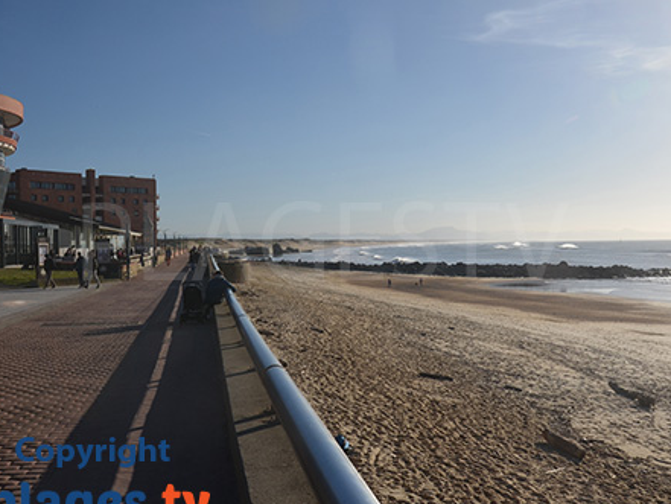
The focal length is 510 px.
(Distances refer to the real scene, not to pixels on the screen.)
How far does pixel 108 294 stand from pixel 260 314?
747cm

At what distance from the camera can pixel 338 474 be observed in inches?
92.2

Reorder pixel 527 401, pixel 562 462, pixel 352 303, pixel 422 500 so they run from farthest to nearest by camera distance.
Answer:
pixel 352 303 → pixel 527 401 → pixel 562 462 → pixel 422 500

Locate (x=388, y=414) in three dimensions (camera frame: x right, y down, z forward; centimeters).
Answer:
(65, 199, 624)

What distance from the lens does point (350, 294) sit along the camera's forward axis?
30688 mm

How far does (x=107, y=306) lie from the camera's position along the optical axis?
580 inches

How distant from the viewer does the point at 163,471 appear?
154 inches

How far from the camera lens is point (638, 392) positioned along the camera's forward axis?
939cm

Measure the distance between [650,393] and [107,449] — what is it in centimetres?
989

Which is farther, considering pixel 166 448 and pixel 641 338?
pixel 641 338

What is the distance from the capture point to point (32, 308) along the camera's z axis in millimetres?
14048

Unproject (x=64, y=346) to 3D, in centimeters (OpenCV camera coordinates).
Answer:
(-483, 168, 896)

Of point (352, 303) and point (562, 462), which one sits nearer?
point (562, 462)

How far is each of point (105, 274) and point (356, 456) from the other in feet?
78.8

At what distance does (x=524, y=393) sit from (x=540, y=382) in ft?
3.93

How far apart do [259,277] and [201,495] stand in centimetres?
3398

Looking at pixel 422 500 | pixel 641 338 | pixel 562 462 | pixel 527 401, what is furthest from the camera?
pixel 641 338

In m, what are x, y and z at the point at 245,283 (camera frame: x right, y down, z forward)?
(-4.29, 1.53, 24.12)

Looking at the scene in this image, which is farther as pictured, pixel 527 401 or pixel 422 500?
pixel 527 401

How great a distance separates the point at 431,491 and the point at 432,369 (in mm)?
5428

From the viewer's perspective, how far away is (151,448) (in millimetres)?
4370

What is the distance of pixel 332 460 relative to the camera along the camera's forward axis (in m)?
2.49

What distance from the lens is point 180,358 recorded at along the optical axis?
792 centimetres
